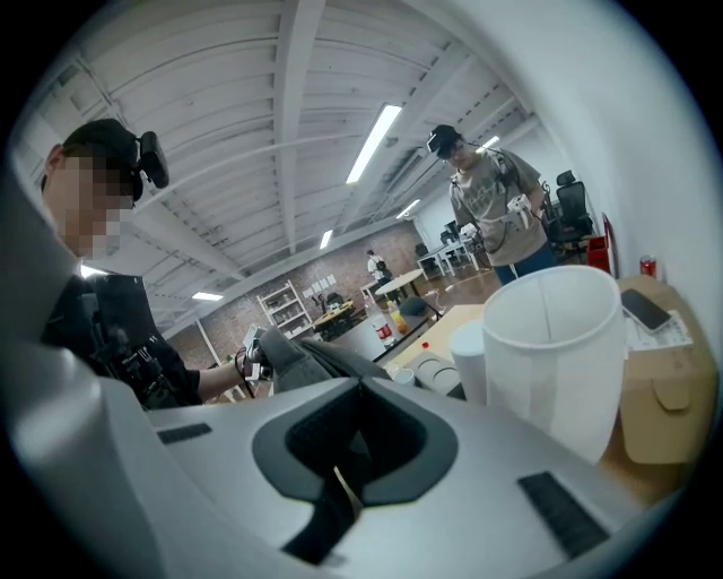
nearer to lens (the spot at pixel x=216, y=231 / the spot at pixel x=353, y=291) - The spot at pixel x=216, y=231.
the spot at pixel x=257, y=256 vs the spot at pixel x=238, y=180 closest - The spot at pixel x=238, y=180.
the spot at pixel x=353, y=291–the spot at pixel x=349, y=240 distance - 1.63 metres.
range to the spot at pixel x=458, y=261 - 5.19 metres.
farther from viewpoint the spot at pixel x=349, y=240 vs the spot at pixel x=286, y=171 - The spot at pixel x=349, y=240.
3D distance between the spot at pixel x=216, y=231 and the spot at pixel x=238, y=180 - 1.15 metres.
